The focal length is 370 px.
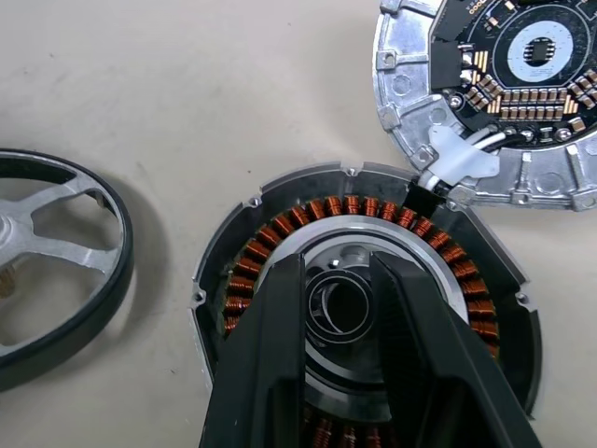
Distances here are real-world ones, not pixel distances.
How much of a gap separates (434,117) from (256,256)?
0.07m

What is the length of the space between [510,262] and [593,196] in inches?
1.25

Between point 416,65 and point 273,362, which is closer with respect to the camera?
point 273,362

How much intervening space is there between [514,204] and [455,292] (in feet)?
0.12

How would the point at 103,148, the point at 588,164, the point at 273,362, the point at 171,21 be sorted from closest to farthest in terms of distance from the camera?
the point at 273,362 → the point at 588,164 → the point at 103,148 → the point at 171,21

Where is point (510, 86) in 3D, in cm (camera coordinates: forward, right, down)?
(11.0, 6.6, -4.2)

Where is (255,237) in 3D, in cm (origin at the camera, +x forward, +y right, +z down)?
(11.5, -1.2, 0.4)

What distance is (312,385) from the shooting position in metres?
0.09

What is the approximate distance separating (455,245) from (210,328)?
0.256 feet

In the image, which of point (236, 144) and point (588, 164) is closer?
point (588, 164)

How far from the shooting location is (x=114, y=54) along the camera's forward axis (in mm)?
193

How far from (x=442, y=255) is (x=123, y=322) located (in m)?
0.10

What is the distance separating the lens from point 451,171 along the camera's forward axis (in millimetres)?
116

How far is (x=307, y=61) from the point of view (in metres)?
0.20

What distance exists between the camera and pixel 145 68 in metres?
0.19

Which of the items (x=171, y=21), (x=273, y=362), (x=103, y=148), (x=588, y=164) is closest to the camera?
(x=273, y=362)

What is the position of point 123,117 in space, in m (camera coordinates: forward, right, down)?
(0.169, -0.078, -0.049)

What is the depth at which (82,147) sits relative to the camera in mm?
158

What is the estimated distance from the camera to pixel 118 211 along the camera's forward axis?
0.12 meters

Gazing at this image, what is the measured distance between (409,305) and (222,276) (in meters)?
0.06

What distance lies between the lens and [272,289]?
7.6cm

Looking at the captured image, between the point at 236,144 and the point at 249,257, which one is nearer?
the point at 249,257

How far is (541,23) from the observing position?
10.4 centimetres
